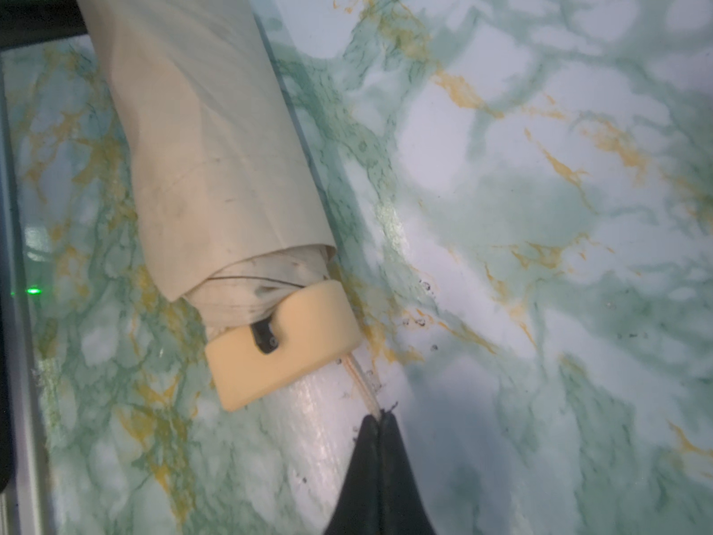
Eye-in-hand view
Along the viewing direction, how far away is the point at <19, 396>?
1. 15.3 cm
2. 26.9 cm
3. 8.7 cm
1.
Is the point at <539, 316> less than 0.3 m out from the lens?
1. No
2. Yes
2.
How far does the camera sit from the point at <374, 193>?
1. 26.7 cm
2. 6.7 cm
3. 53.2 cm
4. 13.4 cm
4.
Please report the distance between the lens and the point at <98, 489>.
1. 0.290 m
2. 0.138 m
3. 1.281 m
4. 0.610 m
2.
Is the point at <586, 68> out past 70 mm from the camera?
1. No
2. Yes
2.
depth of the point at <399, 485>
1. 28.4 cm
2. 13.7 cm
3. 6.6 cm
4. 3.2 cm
3.
